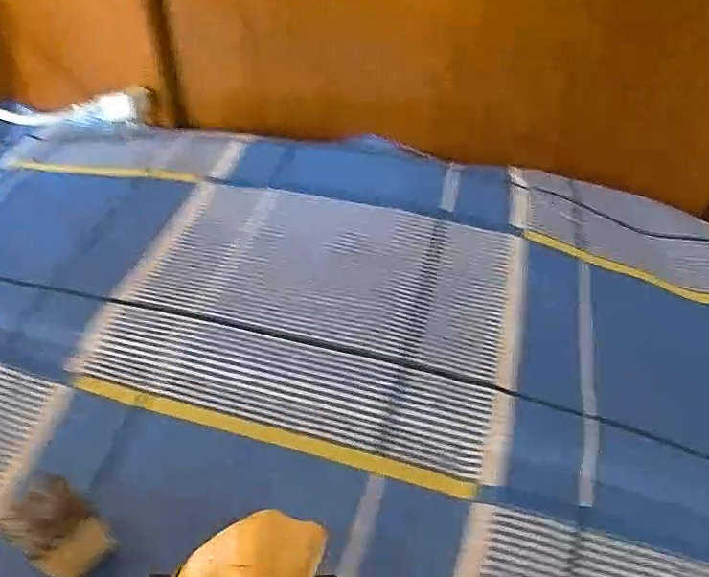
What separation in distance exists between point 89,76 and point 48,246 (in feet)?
0.59

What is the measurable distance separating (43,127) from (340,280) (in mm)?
298

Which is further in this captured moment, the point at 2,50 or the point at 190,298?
the point at 2,50

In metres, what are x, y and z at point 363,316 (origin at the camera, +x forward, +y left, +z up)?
(0.257, -0.004, -0.012)

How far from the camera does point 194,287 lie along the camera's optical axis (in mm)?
267

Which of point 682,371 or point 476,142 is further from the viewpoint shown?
point 476,142

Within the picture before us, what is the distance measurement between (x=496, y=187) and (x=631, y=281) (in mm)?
93

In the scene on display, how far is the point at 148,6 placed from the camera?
1.167 feet

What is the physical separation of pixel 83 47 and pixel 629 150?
1.242 feet

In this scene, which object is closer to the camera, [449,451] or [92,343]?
[449,451]

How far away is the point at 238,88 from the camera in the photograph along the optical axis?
1.280 feet

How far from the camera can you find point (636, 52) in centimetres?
30.9

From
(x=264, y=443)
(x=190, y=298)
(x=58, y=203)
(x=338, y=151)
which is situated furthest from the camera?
(x=338, y=151)

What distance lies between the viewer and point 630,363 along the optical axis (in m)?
0.25

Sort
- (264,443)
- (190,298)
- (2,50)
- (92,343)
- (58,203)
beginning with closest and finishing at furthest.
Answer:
(264,443), (92,343), (190,298), (58,203), (2,50)

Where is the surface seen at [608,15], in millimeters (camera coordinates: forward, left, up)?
(300, -154, 168)

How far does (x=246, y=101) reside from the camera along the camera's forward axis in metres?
0.40

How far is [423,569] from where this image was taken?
0.573ft

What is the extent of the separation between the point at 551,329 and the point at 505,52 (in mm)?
179

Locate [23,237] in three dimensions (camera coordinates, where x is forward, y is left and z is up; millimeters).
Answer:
(296, 183, 37)

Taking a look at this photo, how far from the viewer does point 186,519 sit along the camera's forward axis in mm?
182

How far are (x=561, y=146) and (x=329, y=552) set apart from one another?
0.977 ft

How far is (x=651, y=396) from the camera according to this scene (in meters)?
0.23
